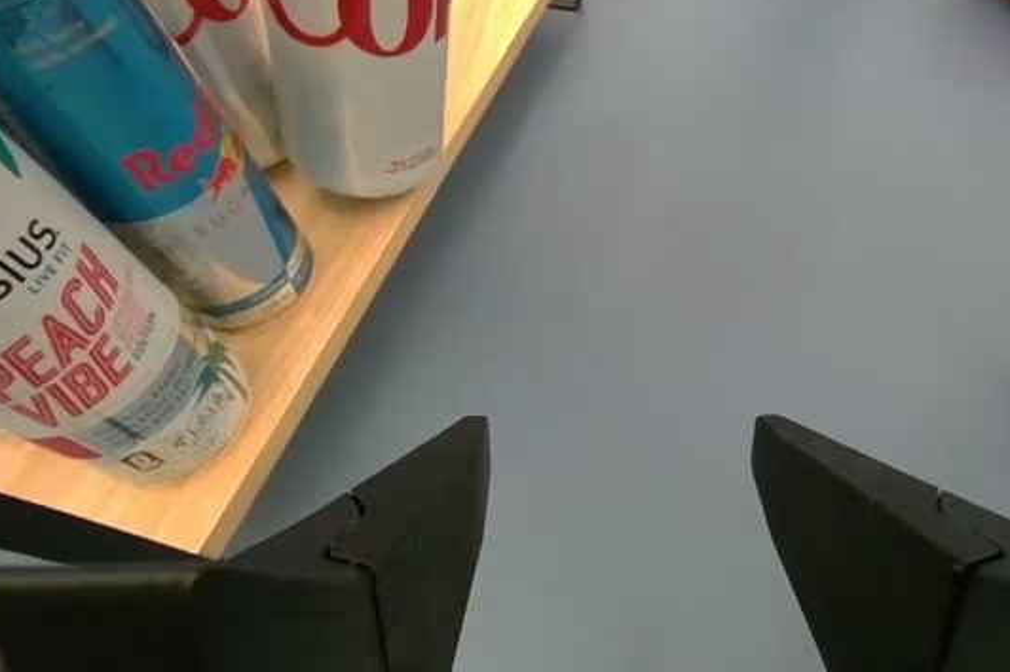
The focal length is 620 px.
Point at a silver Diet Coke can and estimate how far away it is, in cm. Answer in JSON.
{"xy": [357, 37], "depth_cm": 19.6}
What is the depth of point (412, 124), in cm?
23.5
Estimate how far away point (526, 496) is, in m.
0.239
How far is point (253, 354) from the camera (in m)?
0.229
